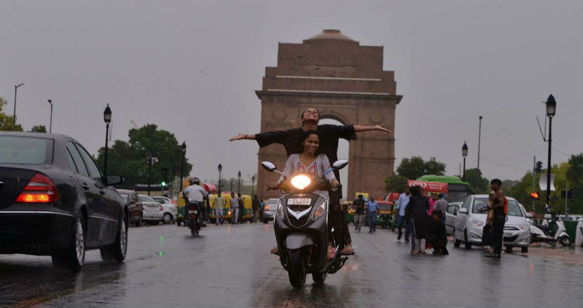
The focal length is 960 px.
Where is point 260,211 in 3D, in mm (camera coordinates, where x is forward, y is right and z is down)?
(62625, -2038, 3784)

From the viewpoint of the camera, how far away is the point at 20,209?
9.16m

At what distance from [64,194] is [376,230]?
3611 centimetres

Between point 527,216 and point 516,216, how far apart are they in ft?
6.20

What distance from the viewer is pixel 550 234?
33312 mm

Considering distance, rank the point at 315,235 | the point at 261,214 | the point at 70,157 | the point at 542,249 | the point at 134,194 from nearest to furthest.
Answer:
the point at 315,235 → the point at 70,157 → the point at 542,249 → the point at 134,194 → the point at 261,214

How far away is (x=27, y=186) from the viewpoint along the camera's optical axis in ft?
30.4

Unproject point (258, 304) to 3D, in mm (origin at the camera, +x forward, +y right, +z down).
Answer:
(7770, -269, 1225)

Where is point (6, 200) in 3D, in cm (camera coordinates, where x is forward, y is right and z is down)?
(916, -272, 45)

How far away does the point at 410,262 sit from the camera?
15.4 meters

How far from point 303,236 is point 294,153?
1.37 m

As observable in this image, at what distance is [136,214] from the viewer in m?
35.3

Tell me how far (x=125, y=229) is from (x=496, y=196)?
9663 mm

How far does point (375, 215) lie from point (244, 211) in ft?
62.2

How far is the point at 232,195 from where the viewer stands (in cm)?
4625

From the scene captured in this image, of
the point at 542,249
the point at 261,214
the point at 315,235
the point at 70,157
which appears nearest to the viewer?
the point at 315,235

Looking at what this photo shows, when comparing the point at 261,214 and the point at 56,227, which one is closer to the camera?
the point at 56,227

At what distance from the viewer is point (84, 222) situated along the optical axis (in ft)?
34.1

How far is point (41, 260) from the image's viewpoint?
11.8m

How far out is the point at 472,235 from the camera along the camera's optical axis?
23.6 meters

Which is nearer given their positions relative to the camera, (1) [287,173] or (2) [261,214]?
(1) [287,173]

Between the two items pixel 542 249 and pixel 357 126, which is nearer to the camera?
pixel 357 126

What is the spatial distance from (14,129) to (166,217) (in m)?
19.7
